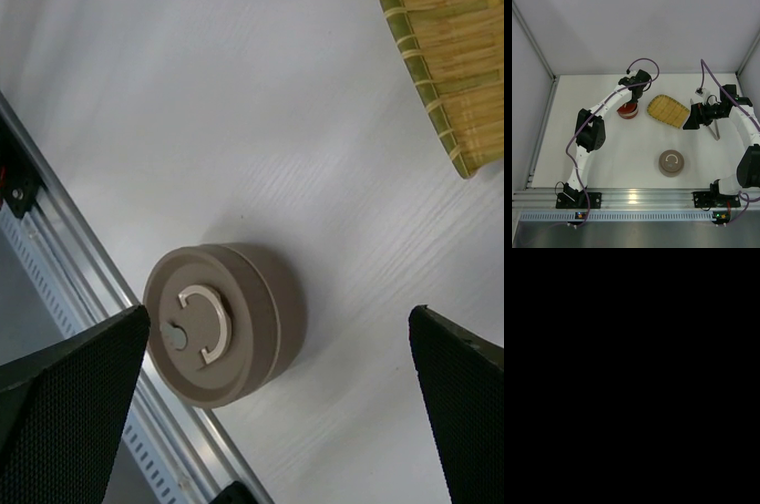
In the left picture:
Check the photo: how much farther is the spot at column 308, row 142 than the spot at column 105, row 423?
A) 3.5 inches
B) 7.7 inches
B) 7.7 inches
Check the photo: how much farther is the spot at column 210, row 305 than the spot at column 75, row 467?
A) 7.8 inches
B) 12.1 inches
A) 7.8 inches
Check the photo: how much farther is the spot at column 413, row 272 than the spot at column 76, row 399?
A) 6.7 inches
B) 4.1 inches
A) 6.7 inches
